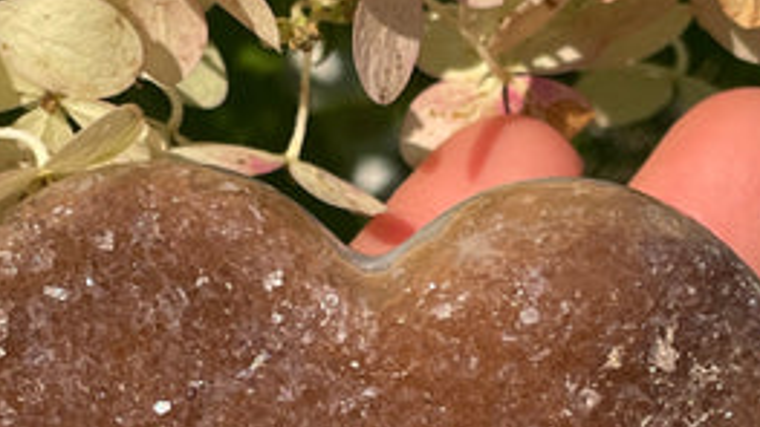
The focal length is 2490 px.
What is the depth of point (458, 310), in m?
0.242
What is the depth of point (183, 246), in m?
0.241
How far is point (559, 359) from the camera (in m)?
0.240
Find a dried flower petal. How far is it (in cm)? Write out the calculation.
Position in the image: (65, 36)
Endpoints: (1, 1), (134, 76)
Apparent size = sqrt((134 - 1)**2 + (76 - 1)**2) = 153 px
Actual size ~ 1.4 cm
Distance = focal length * actual size / apparent size = 2490 * 1.4 / 153 = 22.8 cm
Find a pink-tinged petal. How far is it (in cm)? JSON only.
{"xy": [388, 30], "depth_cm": 23.3}
